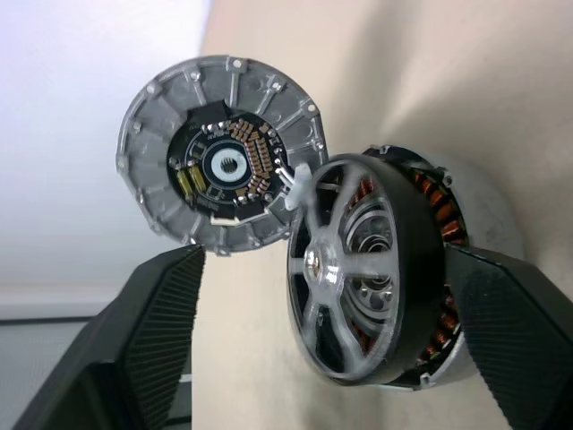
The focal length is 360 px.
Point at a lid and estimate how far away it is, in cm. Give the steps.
Location: (221, 136)
Endpoints: (129, 107), (298, 192)
Size in pixels = √((298 - 129)² + (192 - 107)²) = 189 px
Real size ≈ 8.0 cm
Depth = focal length × real size / size in pixels = 360 × 8.0 / 189 = 15.2 cm
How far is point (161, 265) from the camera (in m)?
0.079
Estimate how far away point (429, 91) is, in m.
0.151
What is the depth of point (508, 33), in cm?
12.0
